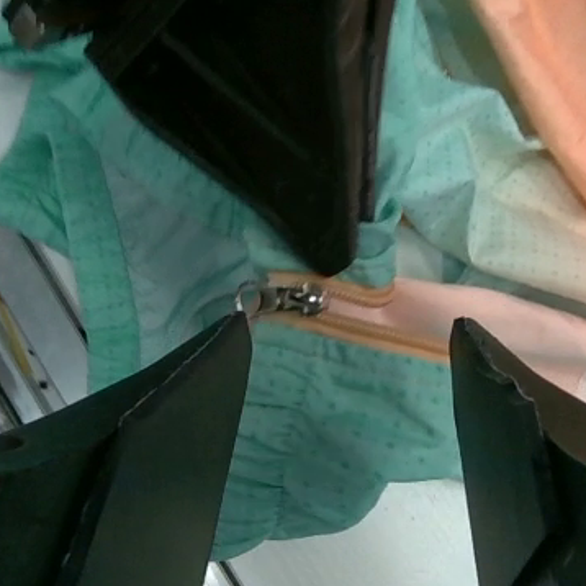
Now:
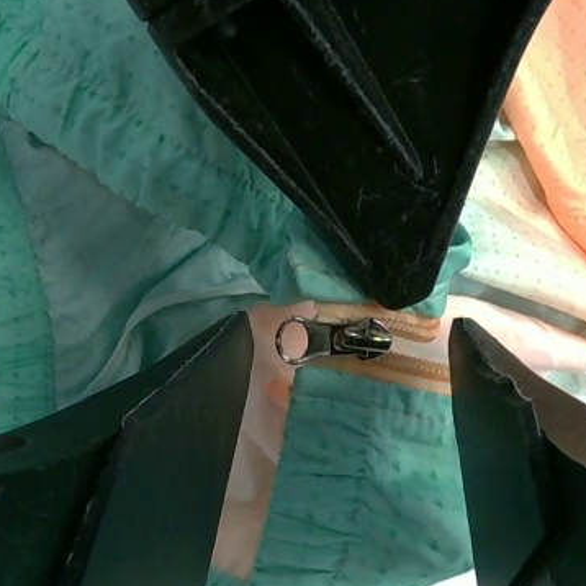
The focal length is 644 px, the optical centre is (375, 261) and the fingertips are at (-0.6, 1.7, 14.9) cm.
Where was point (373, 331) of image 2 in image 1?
[310, 292]
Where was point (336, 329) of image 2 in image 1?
[281, 291]
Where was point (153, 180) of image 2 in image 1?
[176, 189]
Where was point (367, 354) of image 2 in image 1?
[305, 310]
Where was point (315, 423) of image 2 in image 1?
[265, 365]
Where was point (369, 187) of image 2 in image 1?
[280, 175]
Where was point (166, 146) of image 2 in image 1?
[183, 163]
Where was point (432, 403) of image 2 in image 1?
[366, 356]
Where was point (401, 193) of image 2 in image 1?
[305, 179]
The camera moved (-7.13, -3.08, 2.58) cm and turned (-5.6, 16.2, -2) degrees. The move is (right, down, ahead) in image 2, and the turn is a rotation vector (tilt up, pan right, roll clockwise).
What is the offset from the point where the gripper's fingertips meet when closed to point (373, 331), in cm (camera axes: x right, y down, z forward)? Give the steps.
Match in image 1: (310, 292)
Lens distortion: small
Without the rotation = (310, 292) rotated by (5.6, -16.2, 2) degrees = (115, 223)
Parallax in x = 115 − 373 = -258 px
Pixels from centre = 115 − 375 = -260 px
Depth = (focal length × move right − pixels from centre × move ahead) / parallax = (644 × (-7.13) − (-260) × 2.58) / (-258) = (-4591.72 − (-670.8)) / (-258) = -3920.92 / (-258) = 15.2 cm
Right of the camera = (x − centre x) × depth / focal length = (373 − 375) × 15.2 / 644 = 0.0 cm
Down from the camera = (y − centre y) × depth / focal length = (331 − 261) × 15.2 / 644 = 1.7 cm
Offset = (right, down, depth) − fingertips = (0.0, 1.7, 15.2) − (-0.6, 1.7, 14.9) = (0.6, 0.0, 0.3) cm
Between the fingers? yes
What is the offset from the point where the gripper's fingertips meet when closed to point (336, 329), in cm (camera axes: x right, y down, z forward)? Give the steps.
Match in image 1: (281, 291)
Lens distortion: small
Without the rotation = (281, 291) rotated by (5.6, -16.2, 2) degrees = (81, 220)
Parallax in x = 81 − 336 = -255 px
Pixels from centre = 81 − 375 = -294 px
Depth = (focal length × move right − pixels from centre × move ahead) / parallax = (644 × (-7.13) − (-294) × 2.58) / (-255) = (-4591.72 − (-758.52)) / (-255) = -3833.2 / (-255) = 15.0 cm
Right of the camera = (x − centre x) × depth / focal length = (336 − 375) × 15.0 / 644 = -0.9 cm
Down from the camera = (y − centre y) × depth / focal length = (329 − 261) × 15.0 / 644 = 1.6 cm
Offset = (right, down, depth) − fingertips = (-0.9, 1.6, 15.0) − (-0.6, 1.7, 14.9) = (-0.3, -0.1, 0.1) cm
Between the fingers? yes
